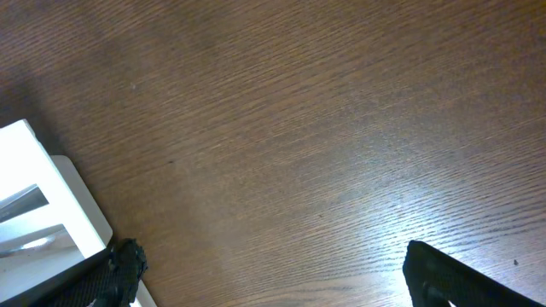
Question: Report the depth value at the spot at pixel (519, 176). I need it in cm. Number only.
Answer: 22.6

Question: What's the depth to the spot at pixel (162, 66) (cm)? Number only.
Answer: 21.2

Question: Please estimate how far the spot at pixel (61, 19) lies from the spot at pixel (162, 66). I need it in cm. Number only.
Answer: 8.1

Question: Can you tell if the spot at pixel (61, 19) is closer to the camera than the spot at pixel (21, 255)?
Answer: yes

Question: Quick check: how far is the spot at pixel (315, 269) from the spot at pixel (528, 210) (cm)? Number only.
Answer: 18.8

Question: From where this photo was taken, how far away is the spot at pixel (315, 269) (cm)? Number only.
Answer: 25.1

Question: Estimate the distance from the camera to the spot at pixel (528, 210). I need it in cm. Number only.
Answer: 23.2

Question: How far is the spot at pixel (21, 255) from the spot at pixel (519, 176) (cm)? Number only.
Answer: 43.6

